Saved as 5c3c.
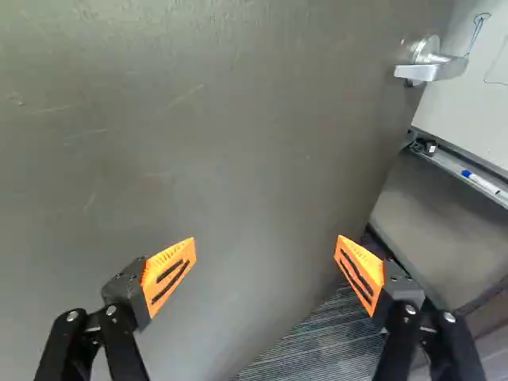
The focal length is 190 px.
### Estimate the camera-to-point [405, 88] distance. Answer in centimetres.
33.8

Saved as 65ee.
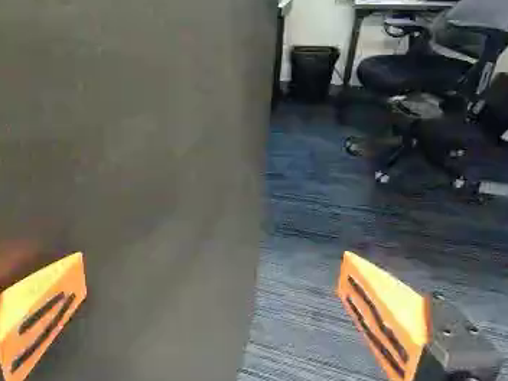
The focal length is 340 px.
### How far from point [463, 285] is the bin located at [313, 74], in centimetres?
190.8

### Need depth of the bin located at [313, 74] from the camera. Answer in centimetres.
276.5

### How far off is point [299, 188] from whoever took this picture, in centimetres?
183.0

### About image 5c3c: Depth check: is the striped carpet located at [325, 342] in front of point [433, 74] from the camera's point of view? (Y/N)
N

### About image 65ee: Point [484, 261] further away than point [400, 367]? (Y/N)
Y

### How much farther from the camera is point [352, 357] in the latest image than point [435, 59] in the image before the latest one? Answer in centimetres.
79.5

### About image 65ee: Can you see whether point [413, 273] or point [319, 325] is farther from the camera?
point [413, 273]

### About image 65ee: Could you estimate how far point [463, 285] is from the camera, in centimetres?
134.8

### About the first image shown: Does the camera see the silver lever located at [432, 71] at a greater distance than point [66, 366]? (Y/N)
Y

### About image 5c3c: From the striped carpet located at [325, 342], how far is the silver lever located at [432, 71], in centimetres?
99.7

